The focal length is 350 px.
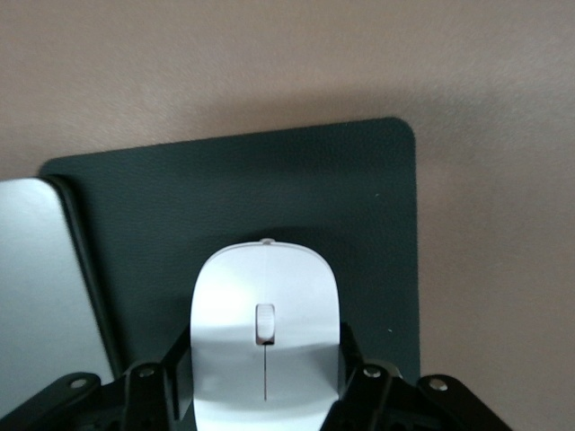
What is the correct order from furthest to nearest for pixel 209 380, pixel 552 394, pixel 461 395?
pixel 552 394
pixel 209 380
pixel 461 395

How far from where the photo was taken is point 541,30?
0.473 feet

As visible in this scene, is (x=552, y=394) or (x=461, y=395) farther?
(x=552, y=394)

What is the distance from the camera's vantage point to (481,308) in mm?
173

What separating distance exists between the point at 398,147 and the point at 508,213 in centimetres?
6.3

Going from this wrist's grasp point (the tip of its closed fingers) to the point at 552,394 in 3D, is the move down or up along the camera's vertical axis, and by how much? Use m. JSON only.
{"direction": "down", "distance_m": 0.033}

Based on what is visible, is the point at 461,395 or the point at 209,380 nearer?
the point at 461,395

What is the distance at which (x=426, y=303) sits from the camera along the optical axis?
172 millimetres

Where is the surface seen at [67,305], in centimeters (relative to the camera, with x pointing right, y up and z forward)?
(-9.7, -3.8, 15.1)

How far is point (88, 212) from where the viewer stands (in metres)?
0.153

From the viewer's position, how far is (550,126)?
154 millimetres

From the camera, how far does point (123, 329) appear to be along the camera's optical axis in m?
0.167

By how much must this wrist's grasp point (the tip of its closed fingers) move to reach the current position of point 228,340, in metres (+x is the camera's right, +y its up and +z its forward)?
(-0.014, 0.015, -0.029)

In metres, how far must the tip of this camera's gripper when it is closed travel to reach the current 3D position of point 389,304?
0.062

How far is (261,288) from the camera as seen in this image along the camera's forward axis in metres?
0.135

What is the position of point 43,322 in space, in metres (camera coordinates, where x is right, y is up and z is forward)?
(-0.109, -0.046, 0.152)

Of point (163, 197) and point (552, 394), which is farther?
point (552, 394)

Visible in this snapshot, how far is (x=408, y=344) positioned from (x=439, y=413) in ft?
0.271

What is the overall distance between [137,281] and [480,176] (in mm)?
165

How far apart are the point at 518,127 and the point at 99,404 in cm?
19.3

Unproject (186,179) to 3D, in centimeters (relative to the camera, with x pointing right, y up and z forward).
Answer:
(-4.5, 1.8, 15.2)

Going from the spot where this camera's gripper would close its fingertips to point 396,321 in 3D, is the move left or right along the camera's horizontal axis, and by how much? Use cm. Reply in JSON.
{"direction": "right", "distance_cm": 6.3}

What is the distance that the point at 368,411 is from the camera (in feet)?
0.290

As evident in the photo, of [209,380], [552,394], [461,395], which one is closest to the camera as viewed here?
[461,395]

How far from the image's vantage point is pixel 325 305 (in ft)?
0.444

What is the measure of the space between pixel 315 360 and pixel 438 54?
13.6 cm

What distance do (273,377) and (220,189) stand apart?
0.081m
